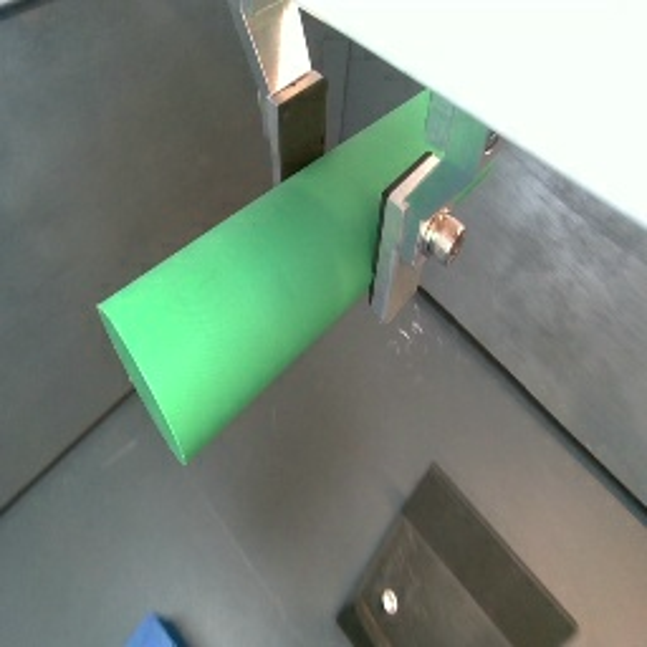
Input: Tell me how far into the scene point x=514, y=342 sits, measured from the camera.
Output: About 36.6 centimetres
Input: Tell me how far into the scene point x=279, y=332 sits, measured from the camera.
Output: About 11.9 centimetres
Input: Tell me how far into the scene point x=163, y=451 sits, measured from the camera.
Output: About 31.7 centimetres
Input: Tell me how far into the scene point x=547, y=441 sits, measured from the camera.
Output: About 35.4 centimetres
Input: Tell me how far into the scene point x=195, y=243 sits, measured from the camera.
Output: About 12.4 centimetres
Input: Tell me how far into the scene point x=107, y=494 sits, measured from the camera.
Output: About 30.0 centimetres
